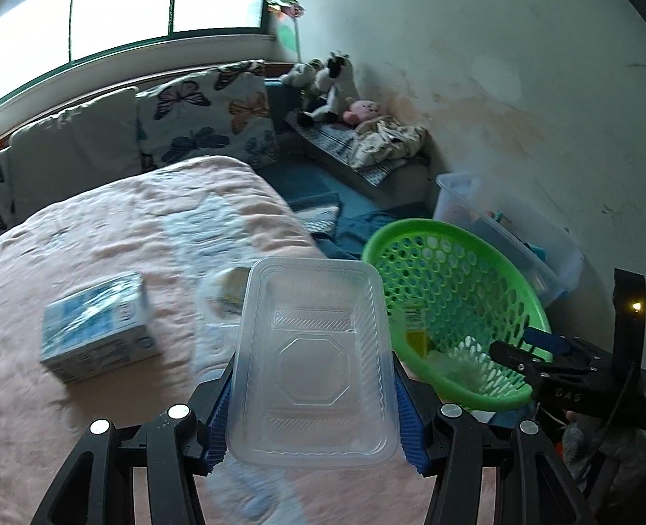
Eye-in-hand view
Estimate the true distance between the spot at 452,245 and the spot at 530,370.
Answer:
10.1 in
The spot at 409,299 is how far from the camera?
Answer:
17.9 in
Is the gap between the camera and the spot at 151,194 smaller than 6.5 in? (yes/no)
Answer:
no
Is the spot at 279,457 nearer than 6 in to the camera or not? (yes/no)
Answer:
yes
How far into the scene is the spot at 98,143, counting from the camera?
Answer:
27.8 in
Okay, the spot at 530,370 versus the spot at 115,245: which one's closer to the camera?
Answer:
the spot at 530,370
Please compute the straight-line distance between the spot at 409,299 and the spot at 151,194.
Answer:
17.5 in
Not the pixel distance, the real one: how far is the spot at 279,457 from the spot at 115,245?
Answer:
12.4 in
